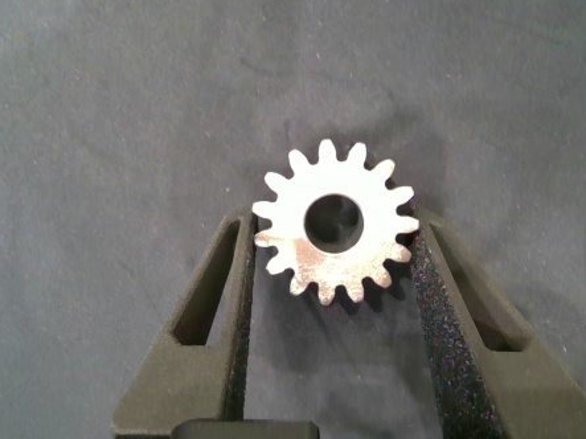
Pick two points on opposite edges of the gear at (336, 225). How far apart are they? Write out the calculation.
Real size ≈ 3.8 cm
Edges: (329, 140), (341, 285)
Size in pixels = √((341 − 329)² + (285 − 140)²) = 145 px
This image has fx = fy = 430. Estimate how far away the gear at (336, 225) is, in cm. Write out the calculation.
Distance = focal length × real size ÷ size in pixels = 430 × 3.8 ÷ 145 = 11.3 cm
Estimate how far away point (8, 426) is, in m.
0.149
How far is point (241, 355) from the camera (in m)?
0.083
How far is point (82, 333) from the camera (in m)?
0.143
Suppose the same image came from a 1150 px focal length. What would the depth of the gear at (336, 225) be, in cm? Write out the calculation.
Distance = focal length × real size ÷ size in pixels = 1150 × 3.8 ÷ 145 = 30.1 cm
